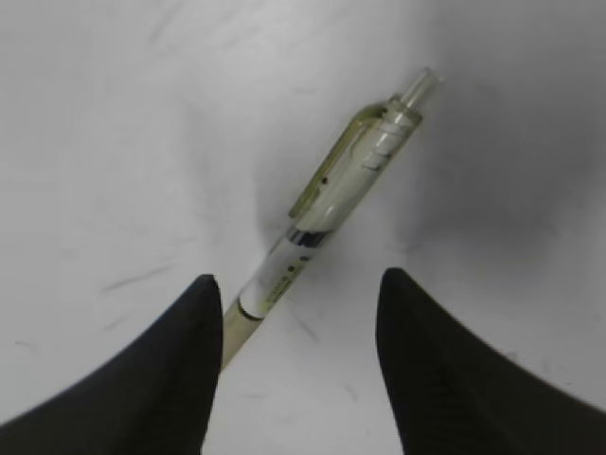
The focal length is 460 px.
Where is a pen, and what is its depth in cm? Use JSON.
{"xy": [382, 127], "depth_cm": 12.5}
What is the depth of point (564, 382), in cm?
16.1
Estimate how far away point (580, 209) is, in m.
0.135
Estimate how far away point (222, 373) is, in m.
0.171
